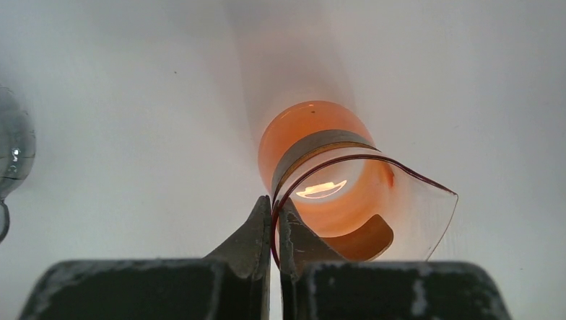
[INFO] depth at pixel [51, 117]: 0.241 meters
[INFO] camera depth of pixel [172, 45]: 0.238 meters
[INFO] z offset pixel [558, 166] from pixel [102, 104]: 0.054 meters
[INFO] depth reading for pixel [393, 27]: 0.251 meters
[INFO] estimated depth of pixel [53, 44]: 0.229 meters
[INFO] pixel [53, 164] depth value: 0.250 meters
